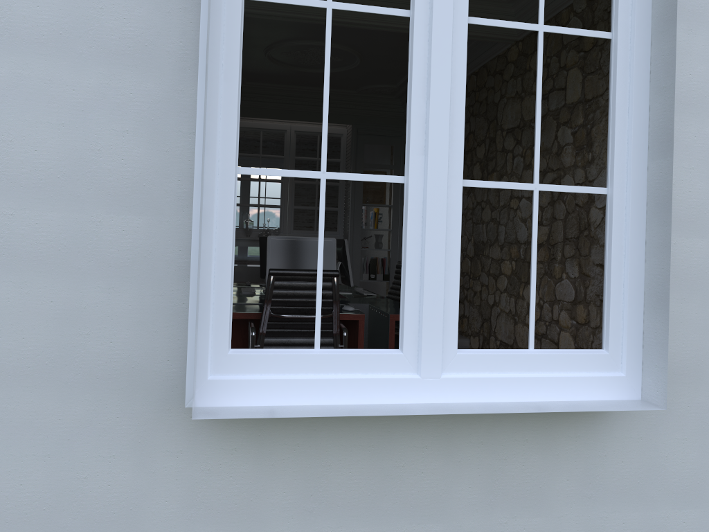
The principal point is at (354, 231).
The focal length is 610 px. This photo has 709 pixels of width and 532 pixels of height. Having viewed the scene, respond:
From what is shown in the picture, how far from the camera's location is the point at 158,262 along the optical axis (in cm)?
195

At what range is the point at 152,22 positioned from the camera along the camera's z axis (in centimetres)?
195

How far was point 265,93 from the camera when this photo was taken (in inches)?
291

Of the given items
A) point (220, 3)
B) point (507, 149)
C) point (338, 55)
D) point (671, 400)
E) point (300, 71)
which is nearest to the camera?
point (220, 3)

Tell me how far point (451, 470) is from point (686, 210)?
1.31m

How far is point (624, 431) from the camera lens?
7.41ft

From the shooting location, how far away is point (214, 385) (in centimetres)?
185

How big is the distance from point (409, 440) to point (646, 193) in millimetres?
1184

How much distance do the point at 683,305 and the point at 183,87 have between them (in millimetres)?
1967

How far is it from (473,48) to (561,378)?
3968 millimetres

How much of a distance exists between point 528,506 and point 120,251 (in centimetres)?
166

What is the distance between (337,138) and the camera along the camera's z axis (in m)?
8.00

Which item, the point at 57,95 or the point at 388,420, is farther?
the point at 388,420

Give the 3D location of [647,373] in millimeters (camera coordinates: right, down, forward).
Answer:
(1001, 483, 2097)

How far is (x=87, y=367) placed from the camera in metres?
1.91

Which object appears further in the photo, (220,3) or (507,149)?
(507,149)

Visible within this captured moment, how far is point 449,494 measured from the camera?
2126 millimetres

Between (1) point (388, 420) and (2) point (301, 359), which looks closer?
(2) point (301, 359)

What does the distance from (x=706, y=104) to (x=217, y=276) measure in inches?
75.8

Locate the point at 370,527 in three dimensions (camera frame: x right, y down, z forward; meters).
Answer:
(0.05, 1.00, 2.07)

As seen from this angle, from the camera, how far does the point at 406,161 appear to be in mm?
2001

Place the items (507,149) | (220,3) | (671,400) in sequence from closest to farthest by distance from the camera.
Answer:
1. (220,3)
2. (671,400)
3. (507,149)

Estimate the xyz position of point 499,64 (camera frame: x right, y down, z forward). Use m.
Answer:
(1.19, -1.37, 5.04)
